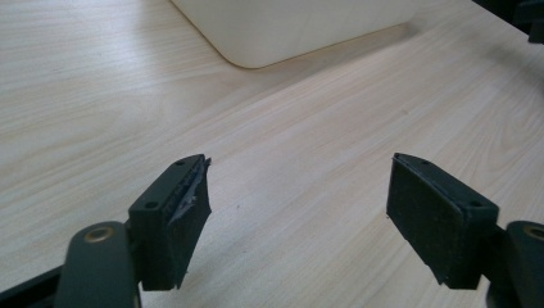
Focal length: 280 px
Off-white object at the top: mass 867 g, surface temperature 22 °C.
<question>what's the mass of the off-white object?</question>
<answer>The off-white object's mass is 867 g.</answer>
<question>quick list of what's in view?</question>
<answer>two gripper fingers, wood-grain surface, off-white object with rounded corner, dark object at top right edge</answer>
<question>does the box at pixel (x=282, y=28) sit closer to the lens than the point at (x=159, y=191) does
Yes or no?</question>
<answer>No.</answer>
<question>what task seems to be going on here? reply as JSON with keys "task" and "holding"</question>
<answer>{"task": "unclear, open gripper over a table near an off-white object", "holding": null}</answer>
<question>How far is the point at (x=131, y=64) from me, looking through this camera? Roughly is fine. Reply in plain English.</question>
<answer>Looks like 0.20 metres.</answer>
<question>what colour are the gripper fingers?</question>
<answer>black</answer>
